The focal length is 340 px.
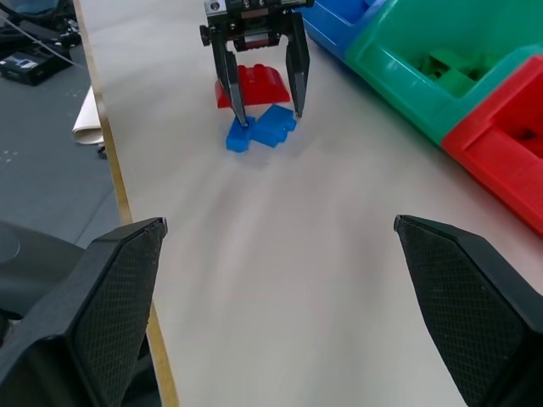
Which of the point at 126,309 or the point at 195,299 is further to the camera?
the point at 195,299

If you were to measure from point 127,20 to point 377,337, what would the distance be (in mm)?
423

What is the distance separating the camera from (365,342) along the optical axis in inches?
6.28

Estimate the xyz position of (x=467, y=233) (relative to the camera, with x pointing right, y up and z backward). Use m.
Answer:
(0.048, -0.007, -0.079)

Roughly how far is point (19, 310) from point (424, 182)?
38.5cm

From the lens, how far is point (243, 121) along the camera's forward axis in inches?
9.80

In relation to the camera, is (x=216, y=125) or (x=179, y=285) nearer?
(x=179, y=285)

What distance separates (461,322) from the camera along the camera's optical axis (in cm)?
7.1

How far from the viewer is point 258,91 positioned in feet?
0.910

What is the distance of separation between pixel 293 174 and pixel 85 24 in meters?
0.336

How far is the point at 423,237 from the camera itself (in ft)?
0.290

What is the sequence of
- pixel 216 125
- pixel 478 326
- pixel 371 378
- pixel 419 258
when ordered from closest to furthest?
pixel 478 326
pixel 419 258
pixel 371 378
pixel 216 125

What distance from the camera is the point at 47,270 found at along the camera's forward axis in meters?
0.350

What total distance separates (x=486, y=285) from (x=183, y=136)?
0.769ft

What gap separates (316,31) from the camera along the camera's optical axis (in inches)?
12.28

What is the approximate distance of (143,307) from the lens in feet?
0.271

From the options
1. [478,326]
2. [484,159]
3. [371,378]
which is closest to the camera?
[478,326]

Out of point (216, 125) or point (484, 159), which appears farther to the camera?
point (216, 125)

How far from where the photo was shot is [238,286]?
181mm

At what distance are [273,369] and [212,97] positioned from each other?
0.225m

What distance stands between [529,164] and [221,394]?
20.6cm

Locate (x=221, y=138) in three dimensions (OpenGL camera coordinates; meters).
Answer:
(-0.036, 0.050, -0.260)

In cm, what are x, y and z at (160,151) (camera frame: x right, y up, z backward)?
(-7.9, 3.8, -24.9)
